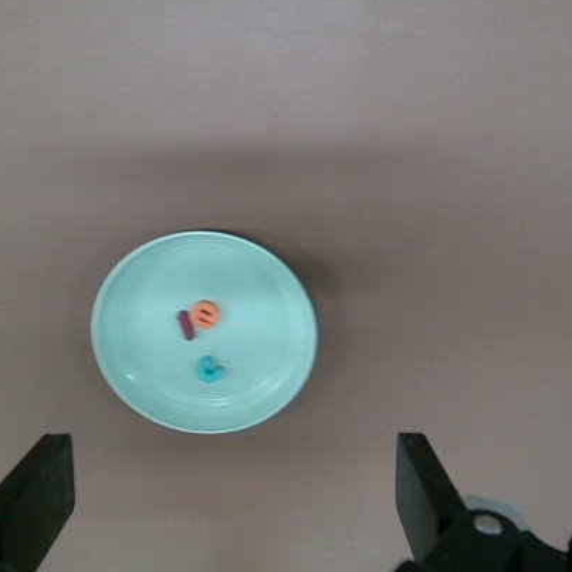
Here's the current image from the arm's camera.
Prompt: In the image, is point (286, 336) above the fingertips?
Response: yes

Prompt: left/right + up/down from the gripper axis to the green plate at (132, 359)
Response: left 11.9 centimetres; down 8.1 centimetres

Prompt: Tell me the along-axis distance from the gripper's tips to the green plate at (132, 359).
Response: 33.8 centimetres

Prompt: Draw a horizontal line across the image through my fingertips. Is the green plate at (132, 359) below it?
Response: no

